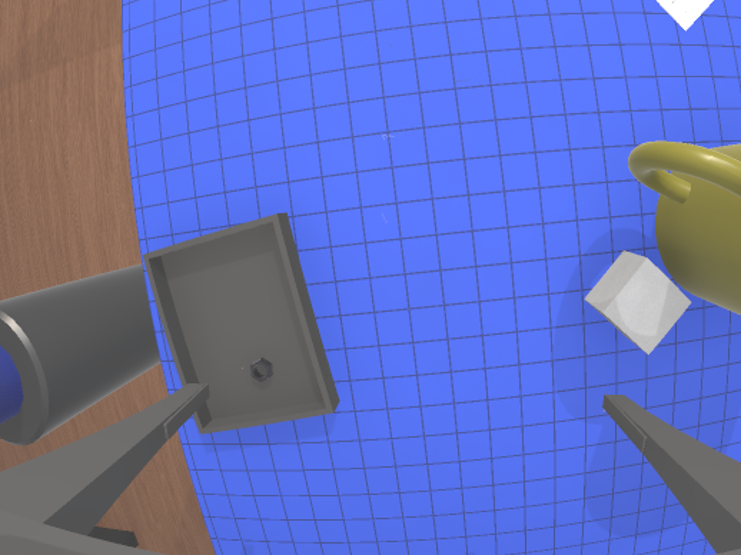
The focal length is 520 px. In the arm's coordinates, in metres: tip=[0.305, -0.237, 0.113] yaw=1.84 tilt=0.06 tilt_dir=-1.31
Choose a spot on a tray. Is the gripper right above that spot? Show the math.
Tray: at (242, 325)
Going straight down, the gripper lands at: (421, 312)
Offset right in the picture ≈ -0.086 m
Offset up in the picture ≈ -0.010 m
Picture right, in the arm's axes = (cos(yaw), sin(yaw)) = (cos(1.84), sin(1.84)) = (-0.266, 0.964)
Picture up, in the arm's axes = (-sin(yaw), cos(yaw)) = (-0.964, -0.266)
Move = offset right × picture right + offset up × picture up = -0.086 × (-0.266, 0.964) + (-0.010) × (-0.964, -0.266) = (0.033, -0.080) m
Goal = tip + move = (0.305, -0.237) + (0.033, -0.080) = (0.338, -0.317) m
Length of the move = √(0.033² + (-0.080)²) = 0.087 m
Lined up (within 0.02 m)? 0.087 ≥ 0.02, so no
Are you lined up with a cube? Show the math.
Cube: at (638, 301)
Going straight down, the gripper lands at: (421, 312)
Offset right in the picture ≈ 0.091 m
Offset up in the picture ≈ 0.014 m
Picture right, in the arm's axes = (cos(yaw), sin(yaw)) = (cos(1.84), sin(1.84)) = (-0.266, 0.964)
Picture up, in the arm's axes = (-sin(yaw), cos(yaw)) = (-0.964, -0.266)
Move = offset right × picture right + offset up × picture up = 0.091 × (-0.266, 0.964) + 0.014 × (-0.964, -0.266) = (-0.038, 0.084) m
Goal = tip + move = (0.305, -0.237) + (-0.038, 0.084) = (0.267, -0.153) m
Length of the move = √((-0.038)² + 0.084²) = 0.092 m
Lined up (within 0.02 m)? 0.092 ≥ 0.02, so no
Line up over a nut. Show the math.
Nut: at (256, 374)
Going straight down, the gripper lands at: (421, 312)
Offset right in the picture ≈ -0.078 m
Offset up in the picture ≈ -0.032 m
Picture right, in the arm's axes = (cos(yaw), sin(yaw)) = (cos(1.84), sin(1.84)) = (-0.266, 0.964)
Picture up, in the arm's axes = (-sin(yaw), cos(yaw)) = (-0.964, -0.266)
Move = offset right × picture right + offset up × picture up = -0.078 × (-0.266, 0.964) + (-0.032) × (-0.964, -0.266) = (0.052, -0.067) m
Goal = tip + move = (0.305, -0.237) + (0.052, -0.067) = (0.357, -0.304) m
Length of the move = √(0.052² + (-0.067)²) = 0.085 m
Lined up before moving (within 0.02 m)? 0.085 ≥ 0.02, so no
